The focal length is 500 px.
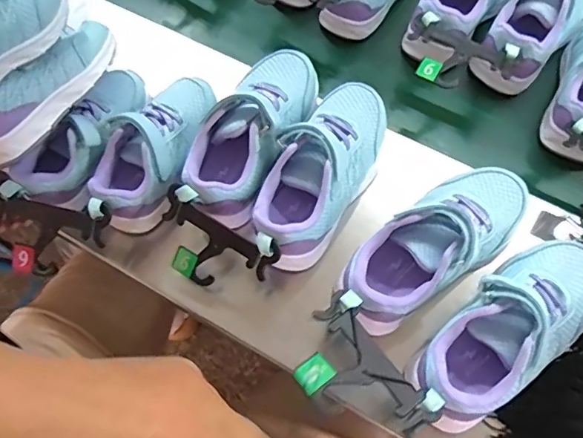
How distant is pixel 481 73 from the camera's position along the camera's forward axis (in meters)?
0.528

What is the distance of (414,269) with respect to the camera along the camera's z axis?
0.407 metres

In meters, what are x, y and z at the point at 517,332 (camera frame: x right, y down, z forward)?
(0.161, 0.081, 0.356)

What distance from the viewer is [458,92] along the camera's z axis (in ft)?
1.772

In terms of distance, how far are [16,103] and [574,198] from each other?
0.499 m

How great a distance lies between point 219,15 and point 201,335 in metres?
0.755

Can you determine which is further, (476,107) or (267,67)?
(476,107)

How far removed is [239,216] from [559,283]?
0.852 feet

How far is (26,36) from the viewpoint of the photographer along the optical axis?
0.376 metres

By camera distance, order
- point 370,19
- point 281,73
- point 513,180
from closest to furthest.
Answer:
point 513,180
point 281,73
point 370,19

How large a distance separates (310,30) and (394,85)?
11.8cm

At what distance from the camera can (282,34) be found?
57.6cm

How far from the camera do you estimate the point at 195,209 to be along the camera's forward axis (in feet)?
1.318

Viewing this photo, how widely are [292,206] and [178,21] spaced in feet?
0.987

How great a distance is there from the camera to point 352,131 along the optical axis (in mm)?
426

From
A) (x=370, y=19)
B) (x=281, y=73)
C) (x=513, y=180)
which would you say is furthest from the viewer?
(x=370, y=19)

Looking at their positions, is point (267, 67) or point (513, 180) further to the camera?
point (267, 67)

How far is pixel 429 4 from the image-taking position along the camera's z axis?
48.0 cm

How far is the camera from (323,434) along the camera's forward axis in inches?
19.56

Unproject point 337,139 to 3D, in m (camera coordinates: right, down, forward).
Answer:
(0.038, -0.066, 0.411)

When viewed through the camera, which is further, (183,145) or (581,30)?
(581,30)

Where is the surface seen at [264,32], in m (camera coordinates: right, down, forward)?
(-0.031, -0.216, 0.576)

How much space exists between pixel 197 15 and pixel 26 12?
9.95 inches
